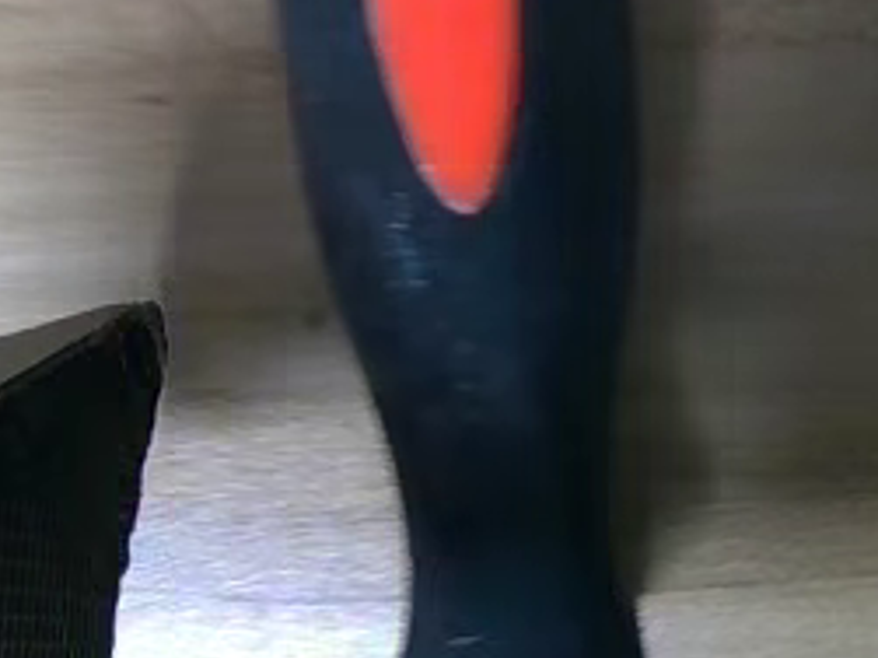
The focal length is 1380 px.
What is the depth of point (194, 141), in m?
0.11
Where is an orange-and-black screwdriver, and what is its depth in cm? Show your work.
Location: (445, 82)
Endpoints: (329, 276), (632, 248)
Size in the image = √((632 - 329)² + (276 - 248)²) = 304 px
Real size ≈ 2.1 cm
Distance = focal length · real size / size in the image = 1380 · 2.1 / 304 = 9.5 cm
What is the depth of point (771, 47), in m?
0.11
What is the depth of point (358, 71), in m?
0.09
